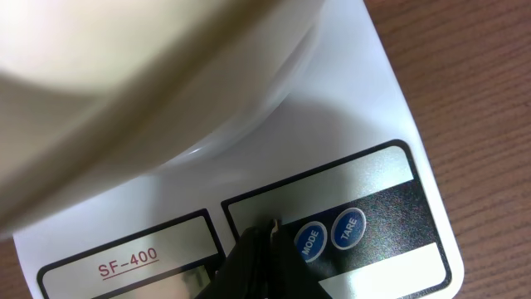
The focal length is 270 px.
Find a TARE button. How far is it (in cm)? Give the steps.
Position in the image: (349, 225)
Opposite edges: (333, 243), (363, 214)
Apparent size = √((363 − 333)² + (243 − 214)²) = 42 px
Real size ≈ 1.5 cm
Depth = focal length × real size ÷ apparent size = 270 × 1.5 ÷ 42 = 9.6 cm
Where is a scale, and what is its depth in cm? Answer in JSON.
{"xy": [327, 171], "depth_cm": 9.4}
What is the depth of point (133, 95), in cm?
9.7
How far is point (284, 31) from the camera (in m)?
0.093
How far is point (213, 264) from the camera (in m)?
0.096
